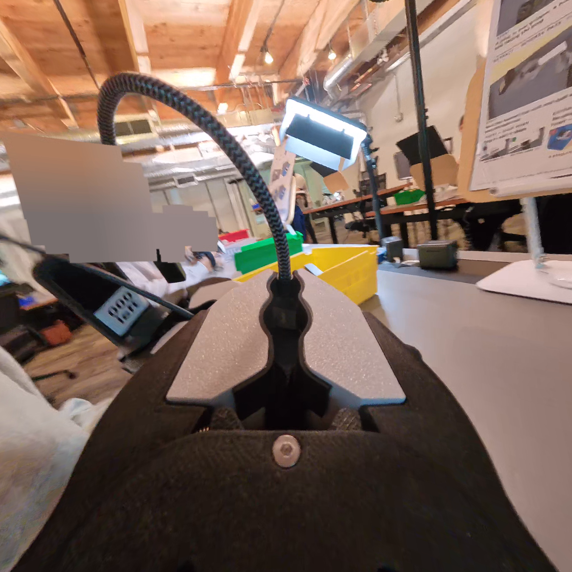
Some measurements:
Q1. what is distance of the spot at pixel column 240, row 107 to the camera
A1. 472.4 centimetres.

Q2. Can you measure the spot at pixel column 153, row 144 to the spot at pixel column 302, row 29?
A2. 295.0 centimetres.

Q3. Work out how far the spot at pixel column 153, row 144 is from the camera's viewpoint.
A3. 404.1 centimetres.

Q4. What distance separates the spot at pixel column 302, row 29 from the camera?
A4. 368.7 centimetres.

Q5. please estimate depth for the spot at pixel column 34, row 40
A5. 266.6 centimetres.

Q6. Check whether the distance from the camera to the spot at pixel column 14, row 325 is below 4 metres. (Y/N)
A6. Y.

